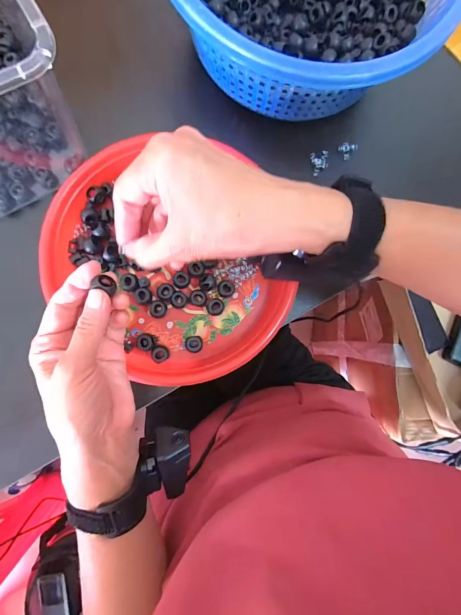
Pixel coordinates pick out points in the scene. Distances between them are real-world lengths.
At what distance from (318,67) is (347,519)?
348 mm

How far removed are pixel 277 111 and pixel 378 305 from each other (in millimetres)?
498

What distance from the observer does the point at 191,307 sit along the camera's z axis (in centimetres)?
31.8

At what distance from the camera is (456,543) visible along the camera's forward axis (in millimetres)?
174

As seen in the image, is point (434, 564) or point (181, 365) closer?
point (434, 564)

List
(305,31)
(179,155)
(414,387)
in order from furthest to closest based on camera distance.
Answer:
(414,387) > (305,31) > (179,155)

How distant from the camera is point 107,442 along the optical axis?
0.748 ft

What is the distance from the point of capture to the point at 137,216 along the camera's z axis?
21.6 centimetres

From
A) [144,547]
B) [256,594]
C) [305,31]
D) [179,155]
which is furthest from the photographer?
[305,31]

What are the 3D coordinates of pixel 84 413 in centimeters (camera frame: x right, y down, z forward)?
(-10.0, 7.3, 21.2)

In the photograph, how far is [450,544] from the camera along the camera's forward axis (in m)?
0.176

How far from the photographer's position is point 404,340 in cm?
59.5

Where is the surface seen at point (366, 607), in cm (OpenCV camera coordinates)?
(7.7, 17.1, 17.6)

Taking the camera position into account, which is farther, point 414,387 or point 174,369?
point 414,387

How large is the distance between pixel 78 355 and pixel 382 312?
62.3 cm

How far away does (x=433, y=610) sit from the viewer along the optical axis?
0.162m

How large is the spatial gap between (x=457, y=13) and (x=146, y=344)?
390 millimetres

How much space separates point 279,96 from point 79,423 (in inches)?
12.80

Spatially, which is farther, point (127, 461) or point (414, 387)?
point (414, 387)

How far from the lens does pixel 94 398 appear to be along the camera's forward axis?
218 mm

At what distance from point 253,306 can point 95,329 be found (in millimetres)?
156

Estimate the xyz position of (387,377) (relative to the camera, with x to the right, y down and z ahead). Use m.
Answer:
(0.322, 0.144, 0.632)

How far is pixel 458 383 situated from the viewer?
0.607m
